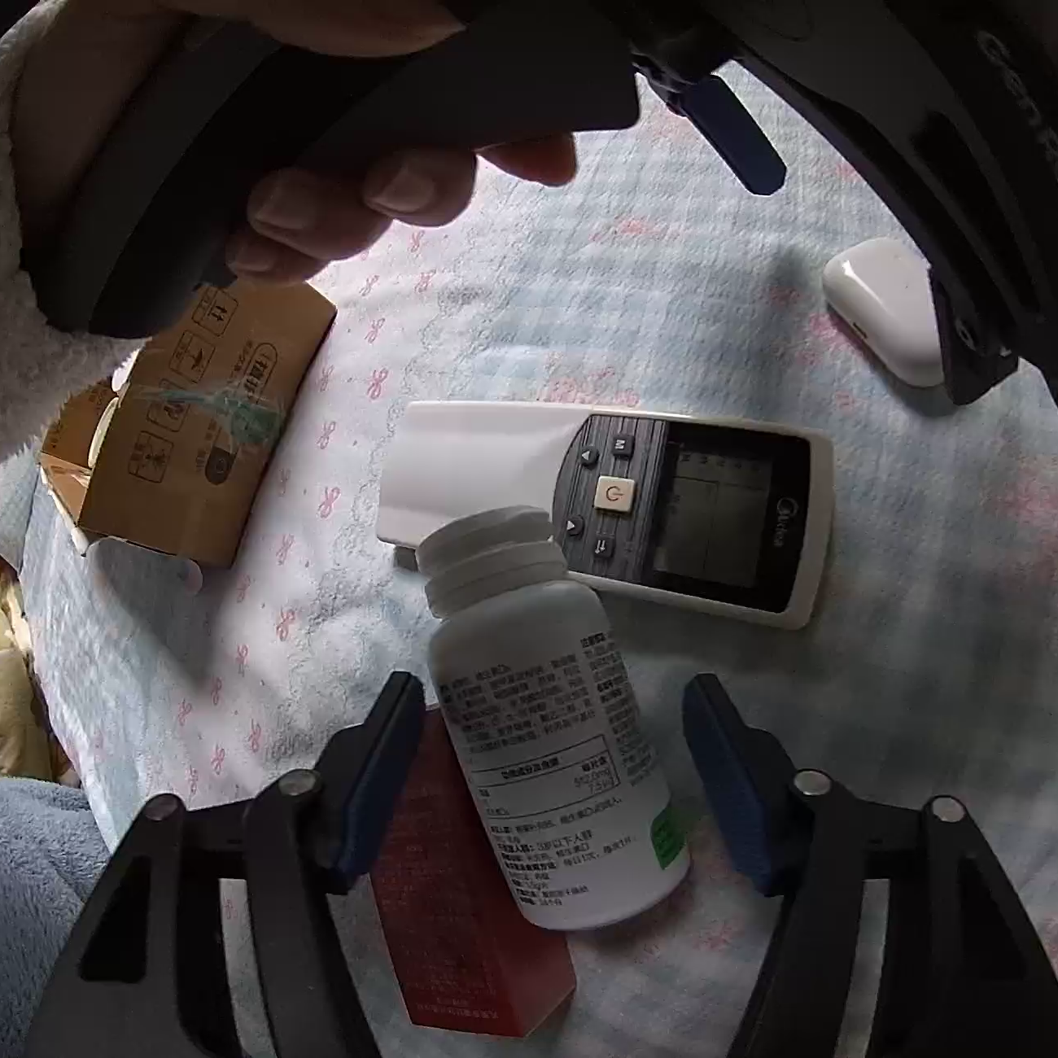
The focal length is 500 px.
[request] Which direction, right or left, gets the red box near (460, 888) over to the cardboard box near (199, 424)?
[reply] Left
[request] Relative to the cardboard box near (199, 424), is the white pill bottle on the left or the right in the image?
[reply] Right
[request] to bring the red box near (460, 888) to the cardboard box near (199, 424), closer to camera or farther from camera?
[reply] Farther
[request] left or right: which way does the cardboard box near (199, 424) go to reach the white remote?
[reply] Right
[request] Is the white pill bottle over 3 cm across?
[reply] Yes
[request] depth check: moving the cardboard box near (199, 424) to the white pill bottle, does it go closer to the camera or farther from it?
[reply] Closer
